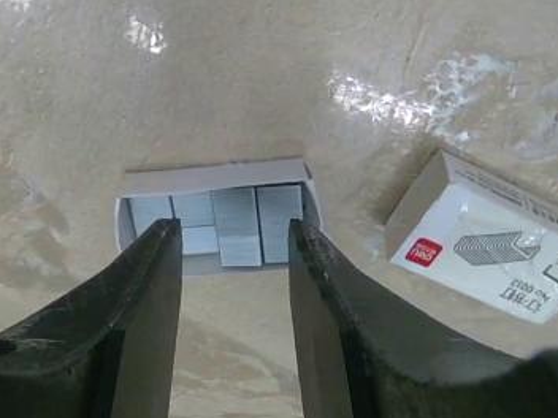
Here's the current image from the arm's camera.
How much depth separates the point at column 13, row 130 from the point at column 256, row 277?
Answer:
3.1 centimetres
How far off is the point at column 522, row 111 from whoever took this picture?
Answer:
17.8 centimetres
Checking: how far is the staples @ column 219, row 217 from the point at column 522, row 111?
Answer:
9.1 centimetres
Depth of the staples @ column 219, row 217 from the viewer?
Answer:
18.2 centimetres
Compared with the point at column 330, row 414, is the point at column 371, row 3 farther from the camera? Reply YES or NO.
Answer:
YES
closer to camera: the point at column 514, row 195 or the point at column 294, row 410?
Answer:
the point at column 514, row 195
